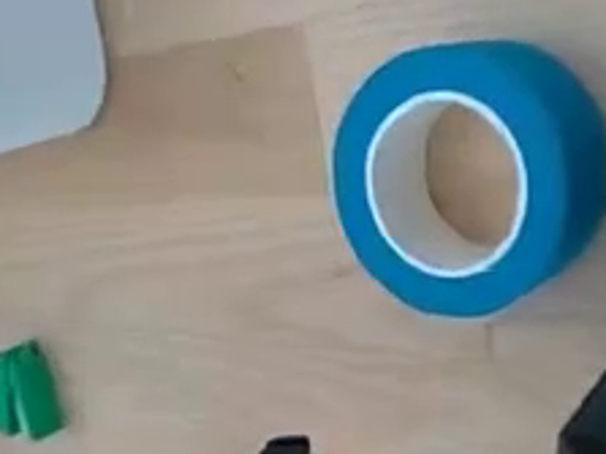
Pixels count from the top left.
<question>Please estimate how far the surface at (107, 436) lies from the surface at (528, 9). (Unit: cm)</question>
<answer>23.9 cm</answer>
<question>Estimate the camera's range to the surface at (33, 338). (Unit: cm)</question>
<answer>36.8 cm</answer>
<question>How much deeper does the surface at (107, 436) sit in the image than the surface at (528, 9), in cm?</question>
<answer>14.9 cm</answer>
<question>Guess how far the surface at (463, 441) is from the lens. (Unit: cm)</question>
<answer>24.2 cm</answer>
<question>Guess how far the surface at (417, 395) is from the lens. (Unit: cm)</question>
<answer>24.9 cm</answer>
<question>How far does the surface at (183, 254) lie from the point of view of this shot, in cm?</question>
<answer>29.7 cm</answer>
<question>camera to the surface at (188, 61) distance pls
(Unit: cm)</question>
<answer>27.5 cm</answer>
